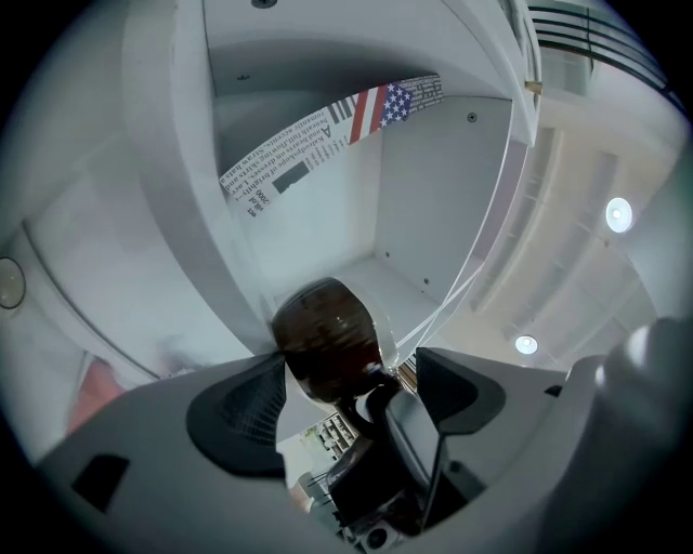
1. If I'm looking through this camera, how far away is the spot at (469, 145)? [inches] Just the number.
7.0
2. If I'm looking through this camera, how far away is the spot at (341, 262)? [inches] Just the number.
17.6
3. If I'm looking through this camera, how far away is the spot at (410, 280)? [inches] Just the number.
16.1
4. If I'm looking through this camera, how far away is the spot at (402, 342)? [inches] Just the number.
11.9
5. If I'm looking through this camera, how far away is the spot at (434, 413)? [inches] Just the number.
3.3
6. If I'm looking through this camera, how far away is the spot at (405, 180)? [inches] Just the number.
12.1
